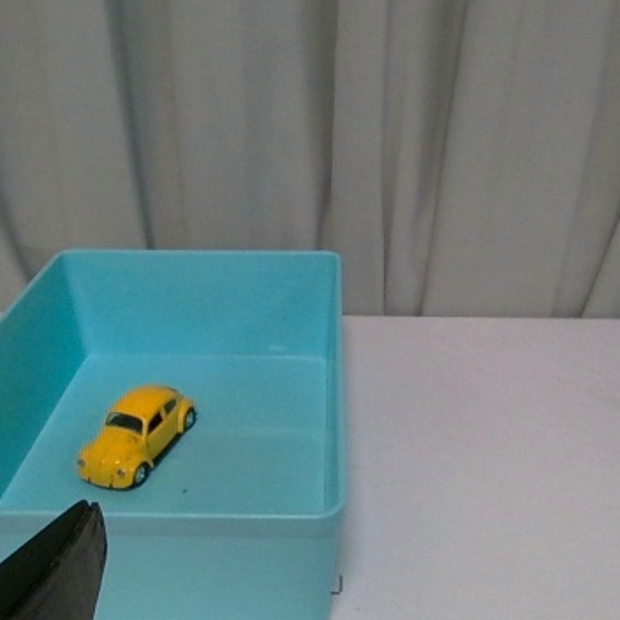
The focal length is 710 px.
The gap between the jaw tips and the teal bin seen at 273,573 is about 25 cm.
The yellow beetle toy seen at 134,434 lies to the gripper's left.
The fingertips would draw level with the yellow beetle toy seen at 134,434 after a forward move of 29 cm.
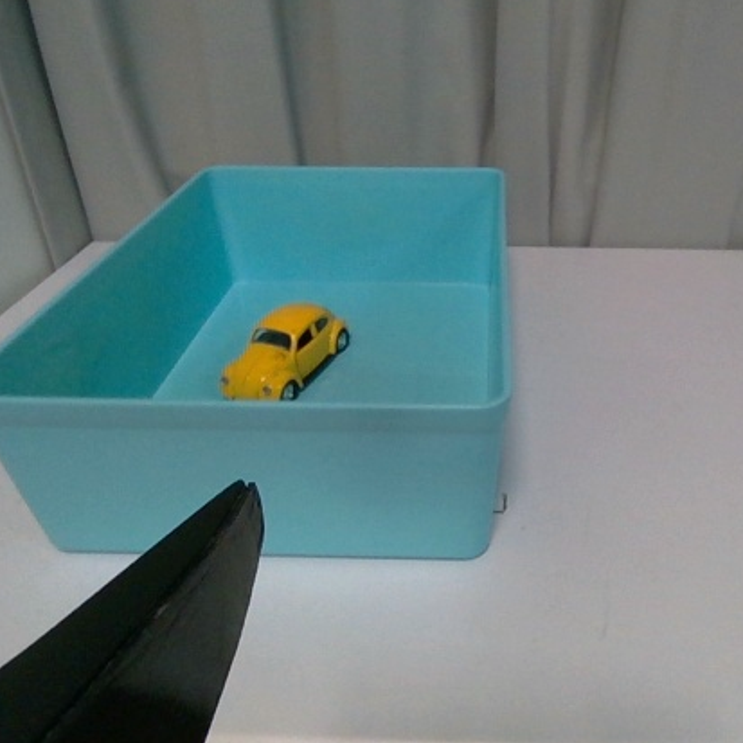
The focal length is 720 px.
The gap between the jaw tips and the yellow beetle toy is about 37 cm.
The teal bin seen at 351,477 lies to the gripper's left.
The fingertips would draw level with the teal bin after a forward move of 17 cm.
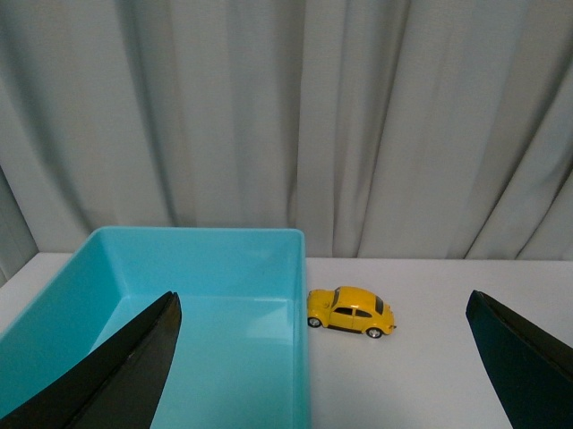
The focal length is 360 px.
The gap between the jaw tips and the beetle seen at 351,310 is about 31 cm.
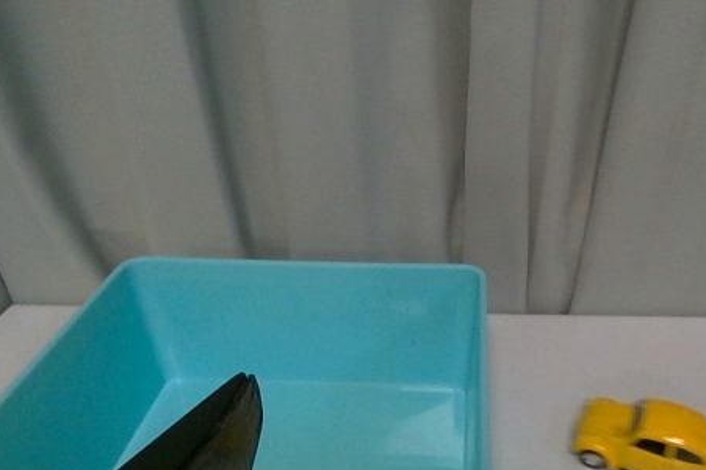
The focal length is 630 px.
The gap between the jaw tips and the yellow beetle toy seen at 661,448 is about 33 cm.
